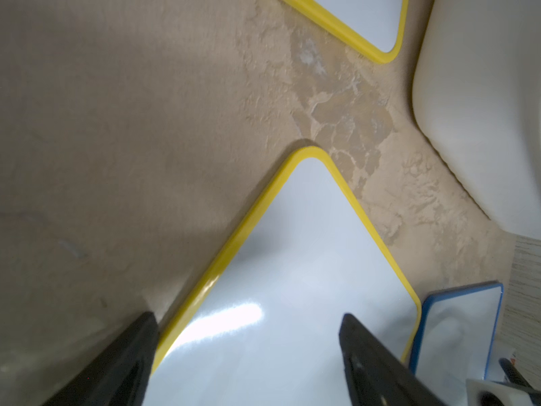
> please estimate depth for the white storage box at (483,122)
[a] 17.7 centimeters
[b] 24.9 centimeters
a
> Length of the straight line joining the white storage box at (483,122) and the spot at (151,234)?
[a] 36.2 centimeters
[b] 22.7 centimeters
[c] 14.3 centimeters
b
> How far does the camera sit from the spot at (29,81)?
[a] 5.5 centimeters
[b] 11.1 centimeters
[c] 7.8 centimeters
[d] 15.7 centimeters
a
